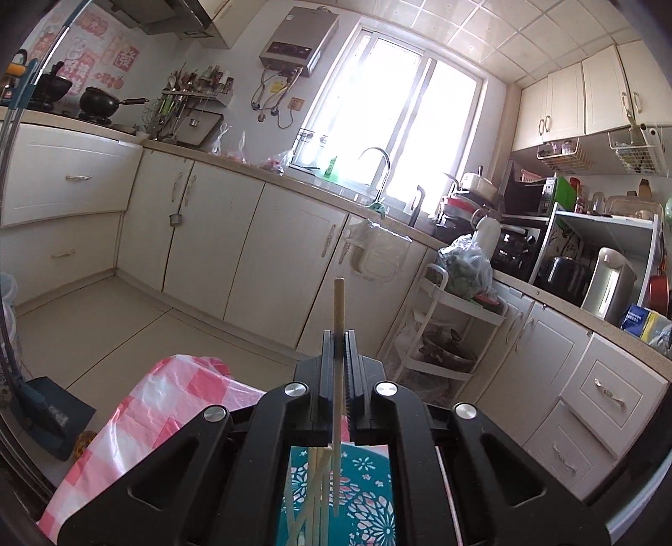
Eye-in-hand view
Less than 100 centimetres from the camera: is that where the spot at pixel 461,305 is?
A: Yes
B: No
A
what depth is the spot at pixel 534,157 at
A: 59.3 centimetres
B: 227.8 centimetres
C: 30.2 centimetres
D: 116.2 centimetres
D
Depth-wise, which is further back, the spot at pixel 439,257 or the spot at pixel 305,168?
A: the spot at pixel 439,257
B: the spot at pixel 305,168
B
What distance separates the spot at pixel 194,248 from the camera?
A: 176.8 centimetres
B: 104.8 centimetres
B
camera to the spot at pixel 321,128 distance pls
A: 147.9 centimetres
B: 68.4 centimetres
A
